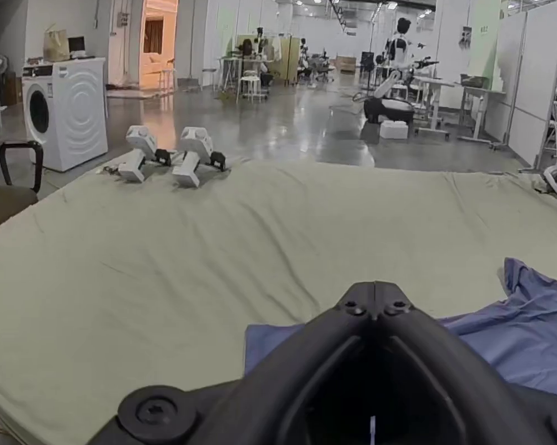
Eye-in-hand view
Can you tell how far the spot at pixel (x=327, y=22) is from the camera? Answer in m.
about 6.222 m
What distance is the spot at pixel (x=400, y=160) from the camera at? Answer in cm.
about 278.3 cm
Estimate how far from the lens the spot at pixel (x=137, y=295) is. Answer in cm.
about 57.3 cm
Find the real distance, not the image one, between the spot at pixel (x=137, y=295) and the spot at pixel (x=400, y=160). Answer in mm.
about 2725 mm
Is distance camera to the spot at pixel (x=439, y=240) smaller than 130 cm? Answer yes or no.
yes
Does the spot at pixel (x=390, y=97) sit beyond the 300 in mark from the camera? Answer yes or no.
no
